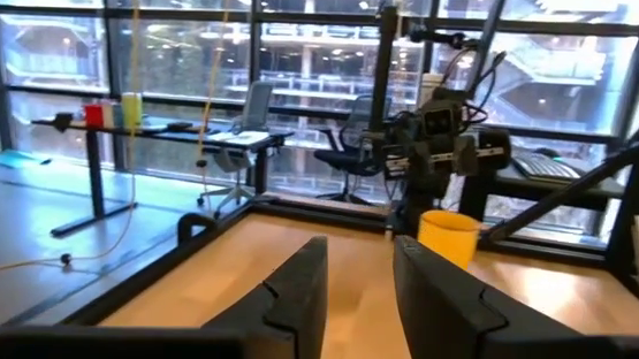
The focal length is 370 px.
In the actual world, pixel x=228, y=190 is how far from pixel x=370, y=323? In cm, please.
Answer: 272 centimeters
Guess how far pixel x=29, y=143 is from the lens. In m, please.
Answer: 3.92 meters
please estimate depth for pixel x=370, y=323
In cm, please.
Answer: 48 centimeters
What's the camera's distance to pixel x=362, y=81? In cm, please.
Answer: 314 centimeters
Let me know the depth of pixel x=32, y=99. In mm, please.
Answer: 3799 millimeters
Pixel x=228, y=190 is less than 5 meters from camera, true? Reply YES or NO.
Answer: YES
